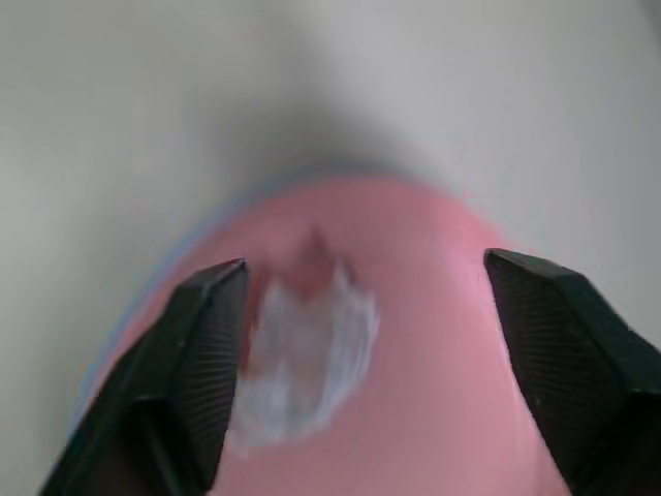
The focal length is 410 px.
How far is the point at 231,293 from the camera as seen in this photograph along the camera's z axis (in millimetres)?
84

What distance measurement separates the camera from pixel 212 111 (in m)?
0.151

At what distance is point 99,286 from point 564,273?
122 mm

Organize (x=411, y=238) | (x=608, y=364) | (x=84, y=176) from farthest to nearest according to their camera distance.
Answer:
(x=411, y=238)
(x=84, y=176)
(x=608, y=364)

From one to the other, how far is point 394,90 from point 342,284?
10.6cm

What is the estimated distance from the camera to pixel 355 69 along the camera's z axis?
18.8cm

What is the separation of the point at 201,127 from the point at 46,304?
0.253 ft

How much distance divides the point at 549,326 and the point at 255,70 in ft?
0.465

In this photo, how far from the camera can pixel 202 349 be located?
0.219 ft

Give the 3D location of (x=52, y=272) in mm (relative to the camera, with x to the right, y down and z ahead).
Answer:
(-80, 7, 118)

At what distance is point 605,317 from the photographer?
2.53 inches

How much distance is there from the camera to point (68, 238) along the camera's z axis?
12.1 centimetres

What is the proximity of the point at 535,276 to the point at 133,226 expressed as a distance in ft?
0.379

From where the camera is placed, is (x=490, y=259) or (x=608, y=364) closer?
(x=608, y=364)

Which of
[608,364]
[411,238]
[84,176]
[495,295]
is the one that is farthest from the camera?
[411,238]

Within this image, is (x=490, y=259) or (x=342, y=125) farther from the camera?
(x=342, y=125)

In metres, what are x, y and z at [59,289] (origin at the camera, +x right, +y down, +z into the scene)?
(-0.078, 0.012, 0.118)

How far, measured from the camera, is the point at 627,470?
6.0 centimetres

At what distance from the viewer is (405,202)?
0.168 m

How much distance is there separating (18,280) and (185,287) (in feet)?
0.238

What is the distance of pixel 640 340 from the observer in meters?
0.061

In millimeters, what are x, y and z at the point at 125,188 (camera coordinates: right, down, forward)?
(-65, -19, 132)
